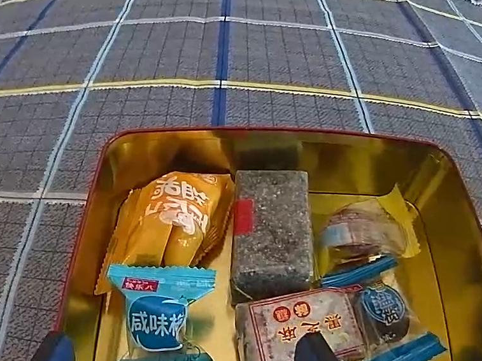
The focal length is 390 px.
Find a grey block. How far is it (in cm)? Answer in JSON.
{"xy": [272, 238], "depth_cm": 17.0}
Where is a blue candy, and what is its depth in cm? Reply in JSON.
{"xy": [160, 326], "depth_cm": 14.9}
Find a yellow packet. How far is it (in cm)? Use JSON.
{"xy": [170, 219], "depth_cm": 16.3}
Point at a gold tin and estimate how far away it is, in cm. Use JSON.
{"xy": [479, 250], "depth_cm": 13.8}
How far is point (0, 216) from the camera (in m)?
0.22
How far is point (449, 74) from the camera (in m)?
0.28
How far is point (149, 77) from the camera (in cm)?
28.4
